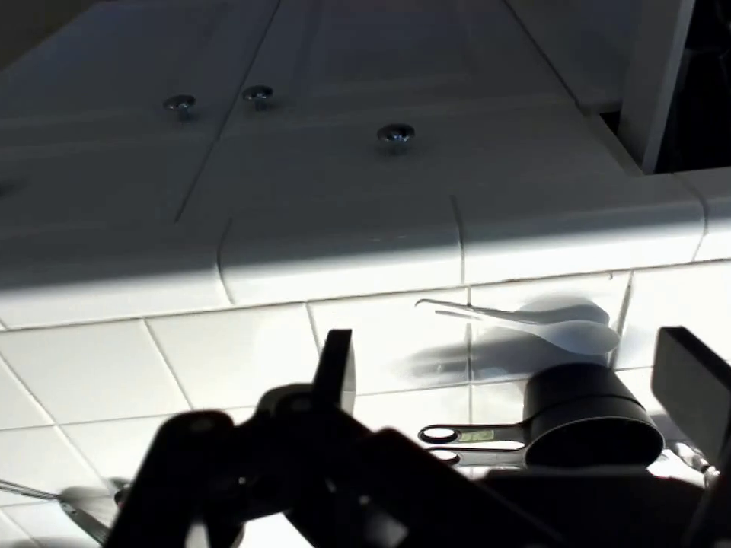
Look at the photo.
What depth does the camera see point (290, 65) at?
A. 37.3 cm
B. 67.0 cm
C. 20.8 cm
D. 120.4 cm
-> B
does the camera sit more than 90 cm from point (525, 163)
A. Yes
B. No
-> B
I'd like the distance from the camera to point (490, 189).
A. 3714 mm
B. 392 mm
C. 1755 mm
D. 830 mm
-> B
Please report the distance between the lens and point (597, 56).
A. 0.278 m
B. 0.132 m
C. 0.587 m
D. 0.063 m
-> C
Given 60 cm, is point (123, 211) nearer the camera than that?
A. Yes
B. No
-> A
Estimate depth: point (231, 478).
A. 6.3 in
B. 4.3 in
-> B
